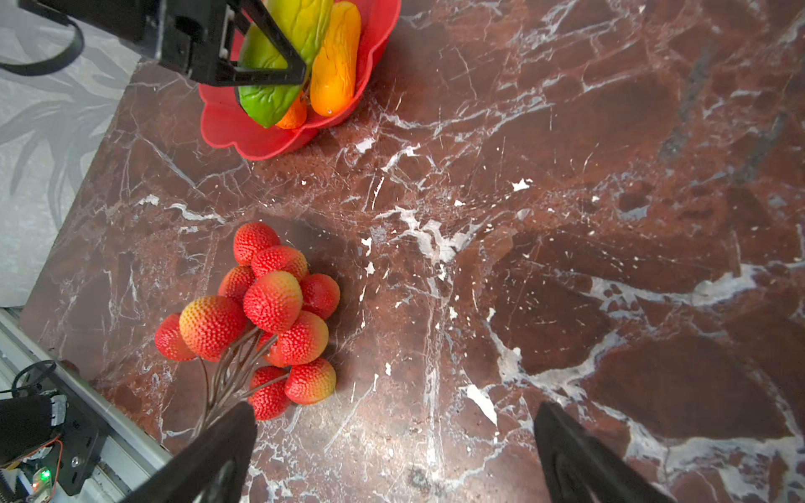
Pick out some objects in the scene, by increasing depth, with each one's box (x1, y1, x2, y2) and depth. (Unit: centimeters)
- red lychee bunch: [155, 222, 340, 420]; 18.4 cm
- green pepper: [238, 0, 333, 128]; 22.1 cm
- red bowl: [199, 0, 401, 161]; 32.5 cm

